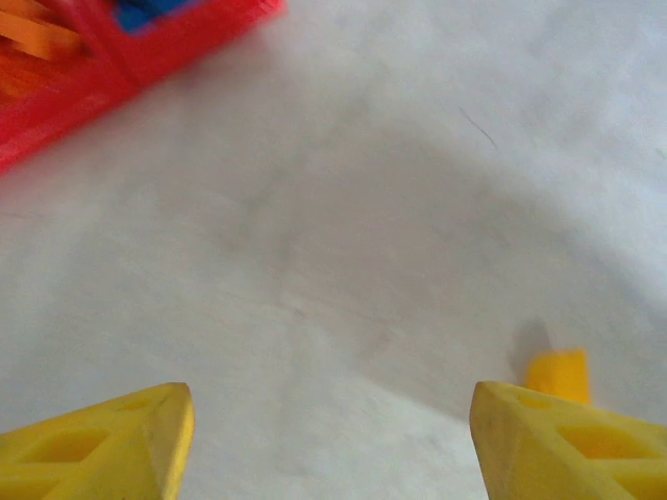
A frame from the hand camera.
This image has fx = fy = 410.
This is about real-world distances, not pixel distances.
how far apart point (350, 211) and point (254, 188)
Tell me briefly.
From point (350, 211) to point (254, 188) it is 6.7 cm.
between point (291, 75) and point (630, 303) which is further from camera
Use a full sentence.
Out of point (291, 75) and point (630, 303), the one further from the camera is point (291, 75).
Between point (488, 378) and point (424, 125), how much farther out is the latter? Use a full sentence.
Measured from the camera, point (424, 125) sits behind point (488, 378) by 5.3 cm.
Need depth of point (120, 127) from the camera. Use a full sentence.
The distance from the camera to point (120, 127) comes out to 29.1 cm.
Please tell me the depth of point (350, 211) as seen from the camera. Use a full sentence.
Relative to the camera, point (350, 211) sits at a depth of 27.6 cm.
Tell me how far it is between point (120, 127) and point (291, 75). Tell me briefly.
Straight-line distance, point (120, 127) to point (291, 75): 13.0 cm.
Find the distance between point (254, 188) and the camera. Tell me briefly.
Point (254, 188) lies at roughly 27.9 cm from the camera.
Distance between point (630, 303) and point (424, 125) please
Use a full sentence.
A string stretched from point (630, 303) to point (424, 125) would measure 18.0 cm.
